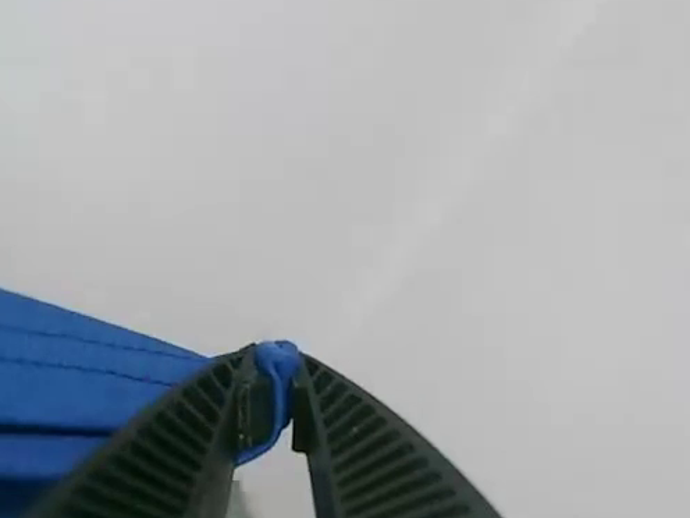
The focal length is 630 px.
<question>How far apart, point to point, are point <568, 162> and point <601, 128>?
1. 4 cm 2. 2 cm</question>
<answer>1. 4 cm</answer>
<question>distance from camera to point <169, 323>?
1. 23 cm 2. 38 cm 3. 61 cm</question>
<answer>3. 61 cm</answer>
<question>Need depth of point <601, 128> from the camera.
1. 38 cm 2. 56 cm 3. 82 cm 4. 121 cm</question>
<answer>2. 56 cm</answer>
